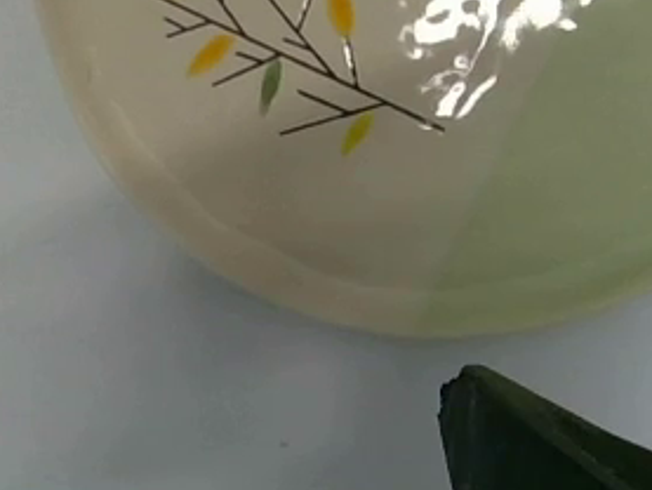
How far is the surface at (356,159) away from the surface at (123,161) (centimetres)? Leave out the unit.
6.6
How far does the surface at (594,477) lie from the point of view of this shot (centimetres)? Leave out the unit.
10.1
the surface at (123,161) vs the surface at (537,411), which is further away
surface at (123,161)
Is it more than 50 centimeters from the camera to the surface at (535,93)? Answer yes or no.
no
